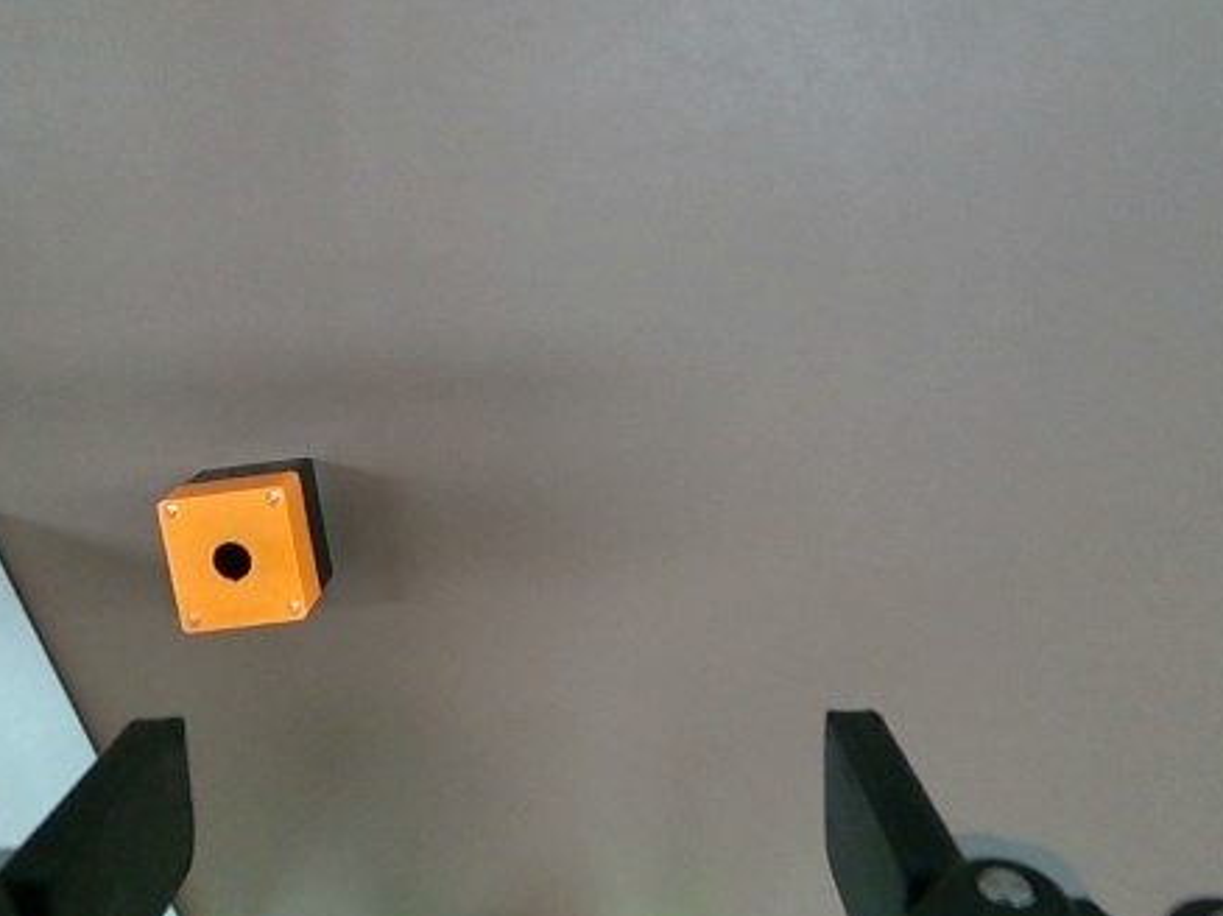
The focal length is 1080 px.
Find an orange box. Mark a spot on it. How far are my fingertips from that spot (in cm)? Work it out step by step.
Where the fingertips would meet: pixel (508, 730), depth ≈ 16.4 cm
Orange box: pixel (247, 548), depth ≈ 58.5 cm
Ahead = object depth - fingertip depth = 58.5 - 16.4 = 42.1 cm
Right of the fingertips ≈ -16.9 cm
Down from the fingertips ≈ 5.5 cm
Total distance = sqrt(ahead^2 + right^2 + down^2) = sqrt(42.1^2 + (-16.9)^2 + 5.5^2) = 45.7 cm
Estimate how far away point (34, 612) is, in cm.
65.9
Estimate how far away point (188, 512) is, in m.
0.58
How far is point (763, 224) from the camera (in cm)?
61.2
